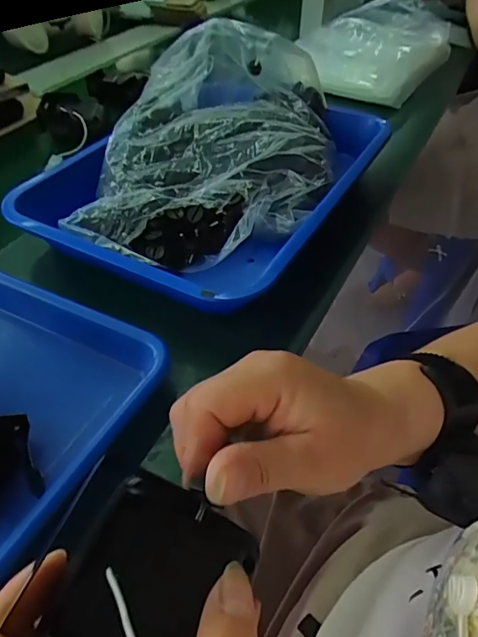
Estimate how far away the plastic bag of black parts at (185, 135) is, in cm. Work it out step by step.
Endpoints: (286, 39), (155, 266)
Real size ~ 27.3 cm
Apparent size = sqrt((286 - 155)**2 + (266 - 39)**2) = 262 px
Focal length ~ 470 px
Depth = focal length * real size / apparent size = 470 * 27.3 / 262 = 49.0 cm
